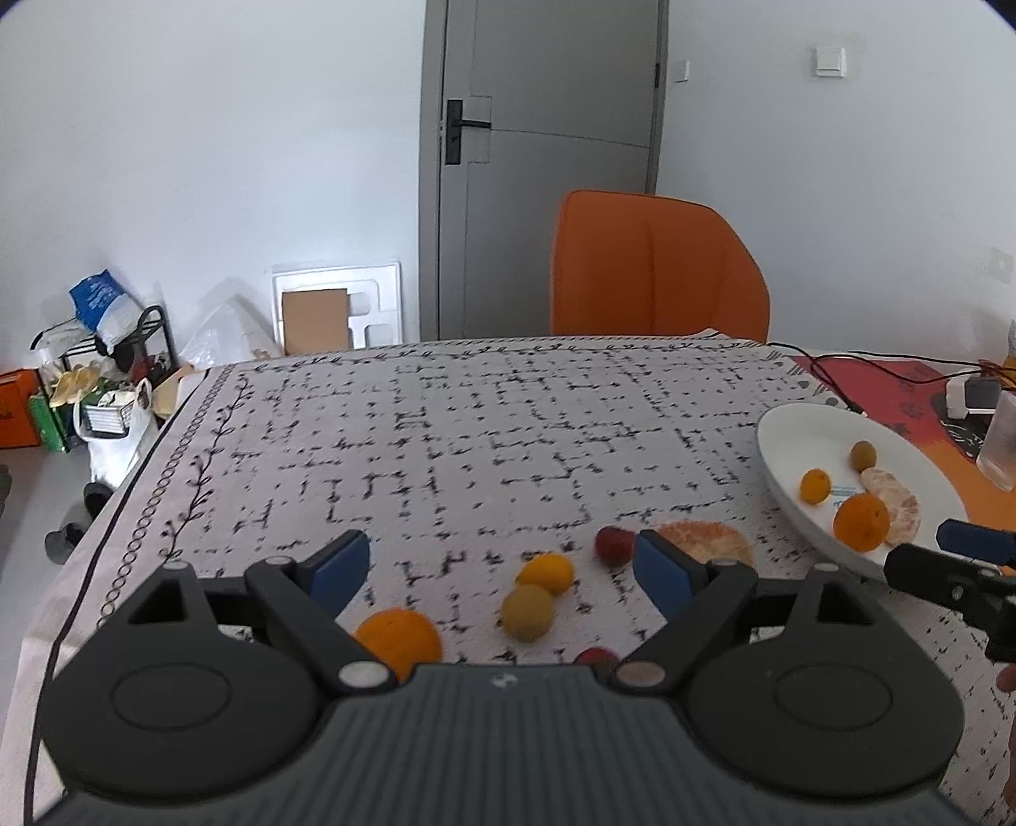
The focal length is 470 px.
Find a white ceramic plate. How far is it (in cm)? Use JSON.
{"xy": [802, 437], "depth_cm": 34.6}
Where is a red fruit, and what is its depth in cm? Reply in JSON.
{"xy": [615, 543], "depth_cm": 25.2}
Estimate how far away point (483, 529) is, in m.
0.274
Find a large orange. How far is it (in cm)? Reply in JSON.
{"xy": [400, 638], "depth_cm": 18.3}
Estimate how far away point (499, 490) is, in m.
0.304
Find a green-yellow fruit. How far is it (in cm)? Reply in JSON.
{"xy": [527, 609], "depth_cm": 21.1}
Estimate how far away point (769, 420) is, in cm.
33.7
